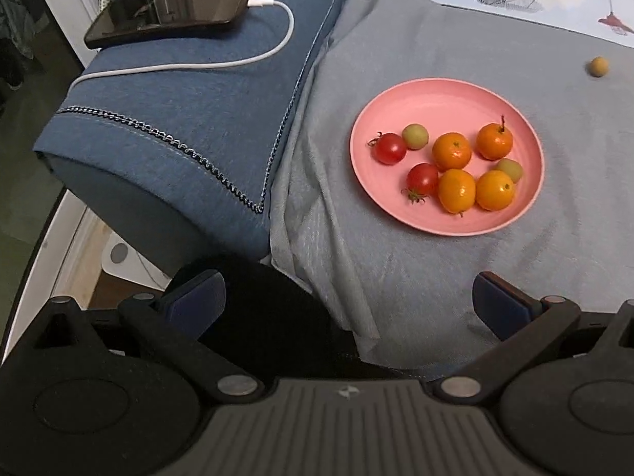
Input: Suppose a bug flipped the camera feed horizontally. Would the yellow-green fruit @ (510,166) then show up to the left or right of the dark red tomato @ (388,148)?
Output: Left
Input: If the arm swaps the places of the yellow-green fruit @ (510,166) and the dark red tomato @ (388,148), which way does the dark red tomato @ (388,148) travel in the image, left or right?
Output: Right
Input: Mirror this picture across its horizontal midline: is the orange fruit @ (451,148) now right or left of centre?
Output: Right
